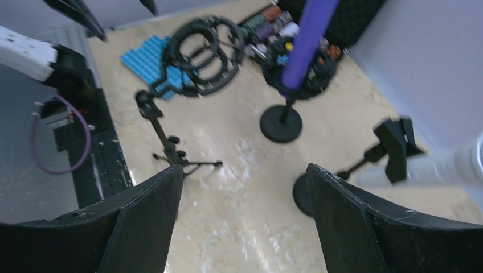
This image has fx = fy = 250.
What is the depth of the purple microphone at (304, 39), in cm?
33.3
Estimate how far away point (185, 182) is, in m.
0.56
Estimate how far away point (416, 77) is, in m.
0.64
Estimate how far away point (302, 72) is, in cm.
35.2
